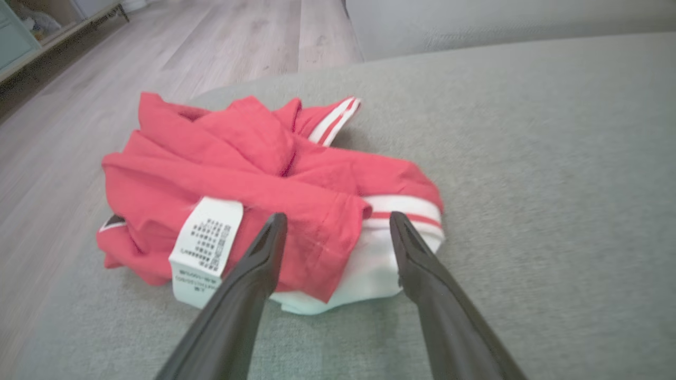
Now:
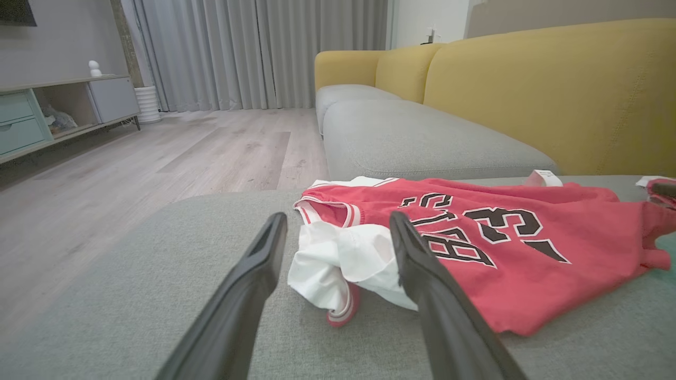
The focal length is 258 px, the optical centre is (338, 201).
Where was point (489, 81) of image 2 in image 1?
out of view
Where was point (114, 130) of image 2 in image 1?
[102, 25]
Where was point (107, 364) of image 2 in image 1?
[169, 331]
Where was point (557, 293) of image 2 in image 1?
out of view
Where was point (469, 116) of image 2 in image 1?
out of view
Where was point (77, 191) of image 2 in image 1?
[87, 102]
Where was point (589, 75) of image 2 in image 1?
out of view
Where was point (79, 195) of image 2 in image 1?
[90, 106]
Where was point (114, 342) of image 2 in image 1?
[170, 299]
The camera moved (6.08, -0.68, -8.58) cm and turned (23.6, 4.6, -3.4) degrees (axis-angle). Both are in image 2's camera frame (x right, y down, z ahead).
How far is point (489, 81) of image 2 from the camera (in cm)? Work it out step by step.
Same point in image 1: out of view, so can't triangulate
Depth by eye ≈ 97.3 cm
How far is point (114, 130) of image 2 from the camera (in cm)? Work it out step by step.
Same point in image 1: (102, 25)
Lens distortion: too large to triangulate
Depth by eye ≈ 243.8 cm
